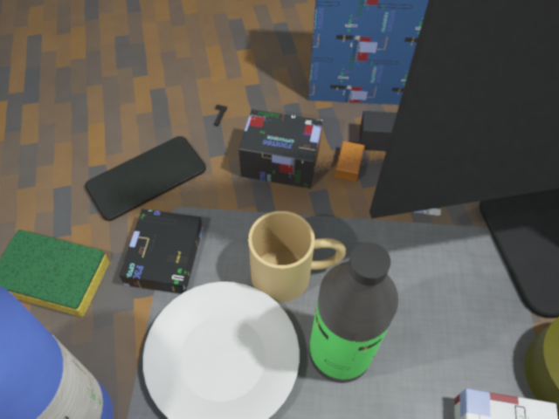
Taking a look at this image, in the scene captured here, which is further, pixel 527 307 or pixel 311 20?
pixel 311 20

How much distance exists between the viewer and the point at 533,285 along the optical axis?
2.017 feet

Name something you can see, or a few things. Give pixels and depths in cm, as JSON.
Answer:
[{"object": "sponge", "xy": [50, 271], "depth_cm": 59.6}, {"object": "block", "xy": [349, 161], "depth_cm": 69.7}, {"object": "box", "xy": [162, 251], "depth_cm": 61.2}]

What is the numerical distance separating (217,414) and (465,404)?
0.783ft

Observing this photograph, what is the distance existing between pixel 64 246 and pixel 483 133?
461 mm

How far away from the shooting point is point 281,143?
0.662 metres

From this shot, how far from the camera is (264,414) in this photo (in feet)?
1.731

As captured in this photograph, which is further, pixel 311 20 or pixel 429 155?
pixel 311 20

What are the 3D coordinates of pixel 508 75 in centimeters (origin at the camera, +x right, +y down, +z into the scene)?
(15.7, -9.2, 37.4)

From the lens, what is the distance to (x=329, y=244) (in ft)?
1.861

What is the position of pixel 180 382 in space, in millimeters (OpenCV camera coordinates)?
(-103, 180, 553)

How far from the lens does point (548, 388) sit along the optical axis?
53.0cm

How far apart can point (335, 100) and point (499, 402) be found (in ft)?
1.465

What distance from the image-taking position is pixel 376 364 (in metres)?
0.574

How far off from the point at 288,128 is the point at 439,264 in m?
0.245

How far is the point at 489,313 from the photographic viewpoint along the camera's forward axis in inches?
23.88

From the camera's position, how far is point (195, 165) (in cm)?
70.5
